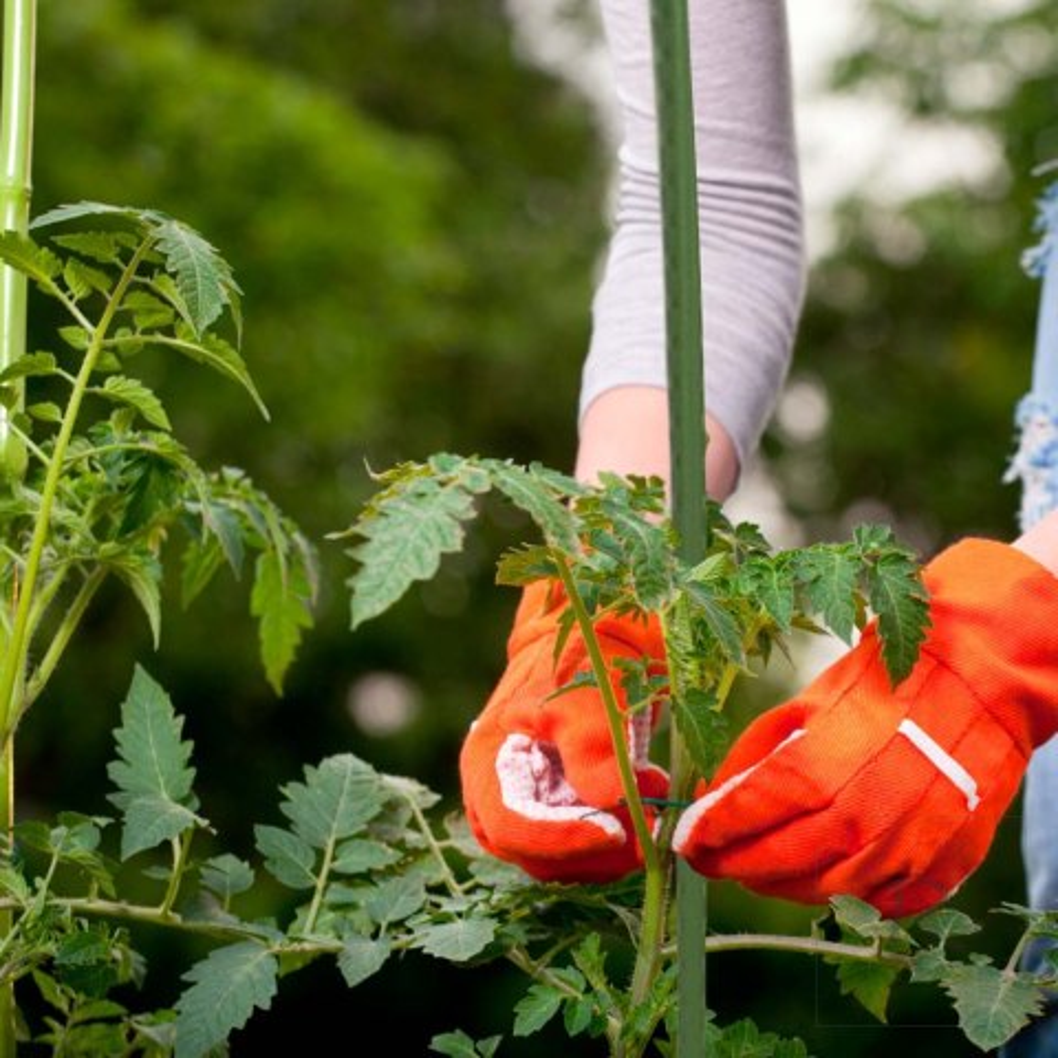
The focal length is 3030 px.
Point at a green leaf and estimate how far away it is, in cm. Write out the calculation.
Pixel: (150, 765)
Edge pixels: (139, 666), (155, 843)
Size in the image = √((155 − 139)² + (843 − 666)²) = 178 px
Real size ≈ 8.7 cm
Distance = focal length × real size ÷ size in the image = 3030 × 8.7 ÷ 178 = 148.1 cm
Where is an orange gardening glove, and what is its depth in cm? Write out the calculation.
Pixel: (558, 750)
Edge pixels: (552, 880), (560, 587)
Size in the image = √((560 − 552)² + (880 − 587)²) = 293 px
Real size ≈ 14.9 cm
Distance = focal length × real size ÷ size in the image = 3030 × 14.9 ÷ 293 = 154.1 cm
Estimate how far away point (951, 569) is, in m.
1.51
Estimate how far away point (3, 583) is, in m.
1.56
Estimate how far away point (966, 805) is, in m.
1.49
